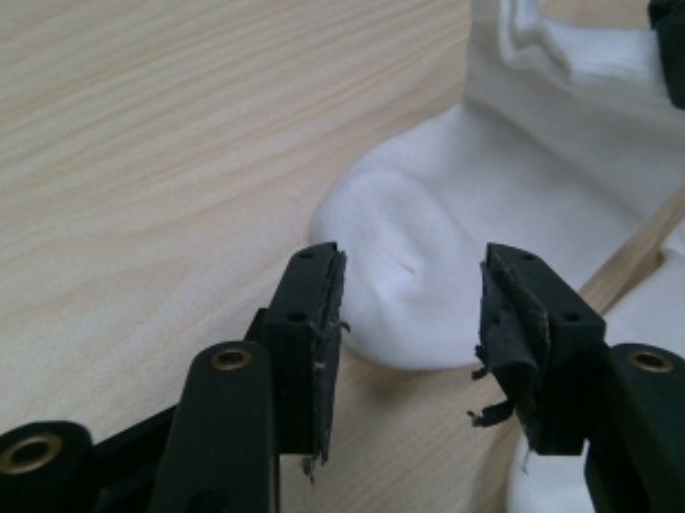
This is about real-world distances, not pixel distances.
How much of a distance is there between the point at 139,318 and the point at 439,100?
135mm

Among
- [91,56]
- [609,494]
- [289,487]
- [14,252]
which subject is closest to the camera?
[609,494]

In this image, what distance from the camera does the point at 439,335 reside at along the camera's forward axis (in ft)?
0.423

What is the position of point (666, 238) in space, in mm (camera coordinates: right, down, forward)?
(114, -6, 160)

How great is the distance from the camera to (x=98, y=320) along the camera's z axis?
0.427 feet

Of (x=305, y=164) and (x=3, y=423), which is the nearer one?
(x=3, y=423)

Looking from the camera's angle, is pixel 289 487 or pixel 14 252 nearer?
pixel 289 487

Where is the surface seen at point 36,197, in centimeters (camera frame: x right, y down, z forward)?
(-9.1, -1.8, 14.7)

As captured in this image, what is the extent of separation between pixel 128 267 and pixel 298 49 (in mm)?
112

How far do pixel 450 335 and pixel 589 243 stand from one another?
2.40 inches

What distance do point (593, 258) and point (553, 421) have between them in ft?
0.336

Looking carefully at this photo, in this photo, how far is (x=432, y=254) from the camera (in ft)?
0.458

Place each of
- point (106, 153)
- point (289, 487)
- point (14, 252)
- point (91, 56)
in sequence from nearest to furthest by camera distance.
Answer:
1. point (289, 487)
2. point (14, 252)
3. point (106, 153)
4. point (91, 56)

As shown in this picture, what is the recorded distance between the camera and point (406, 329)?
0.127m

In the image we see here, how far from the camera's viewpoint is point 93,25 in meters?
0.188

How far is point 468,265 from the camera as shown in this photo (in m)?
0.139

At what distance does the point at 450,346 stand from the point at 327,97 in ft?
0.349

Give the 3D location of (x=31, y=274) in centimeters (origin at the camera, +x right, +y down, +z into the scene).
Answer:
(-8.4, 0.5, 13.5)

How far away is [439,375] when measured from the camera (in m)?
0.132

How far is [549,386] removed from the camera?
67mm

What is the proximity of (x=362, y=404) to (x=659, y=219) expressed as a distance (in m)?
0.133

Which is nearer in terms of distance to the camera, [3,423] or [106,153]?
[3,423]

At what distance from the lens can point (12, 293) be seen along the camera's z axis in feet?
0.431
